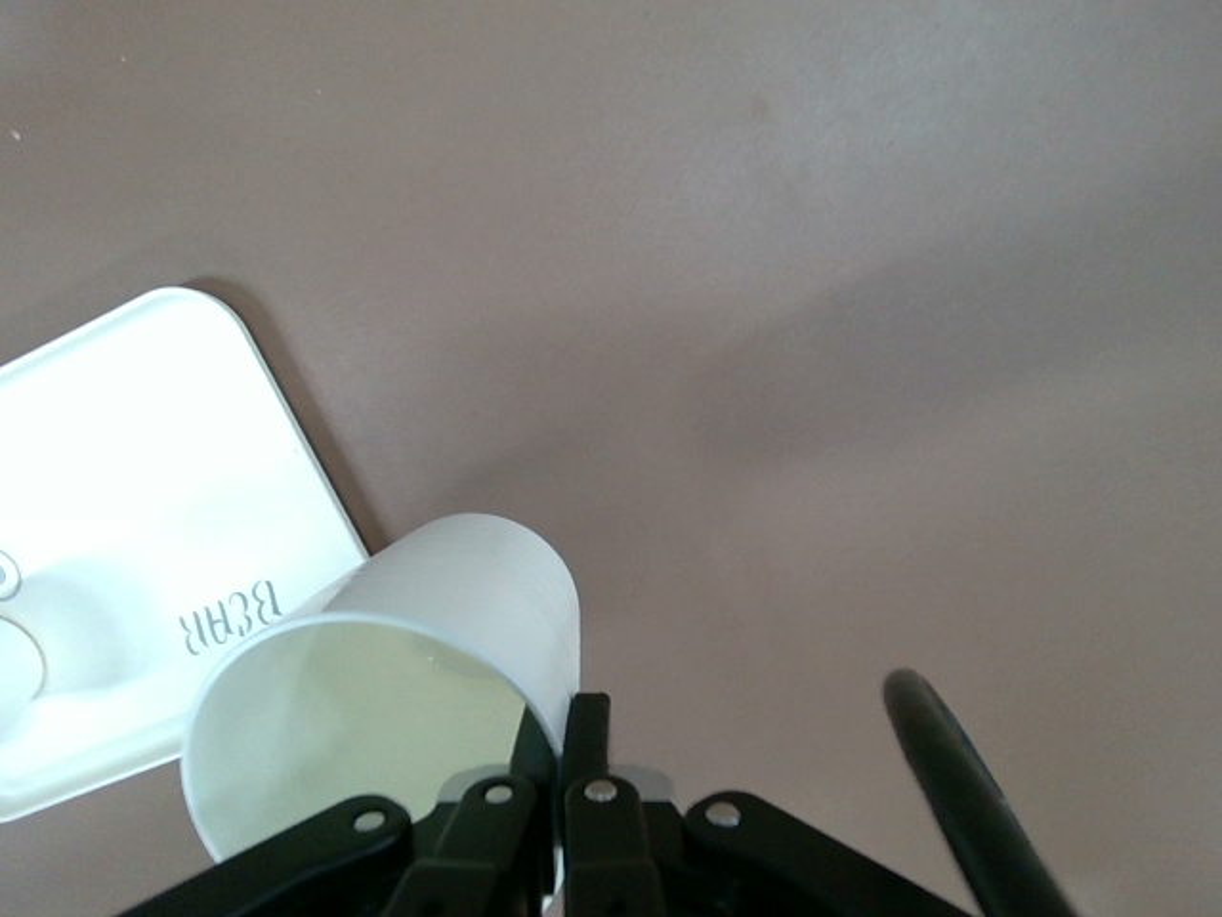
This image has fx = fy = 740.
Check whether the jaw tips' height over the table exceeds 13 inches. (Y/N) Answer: N.
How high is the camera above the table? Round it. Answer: ~13 inches.
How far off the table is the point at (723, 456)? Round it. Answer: ~0 inches.
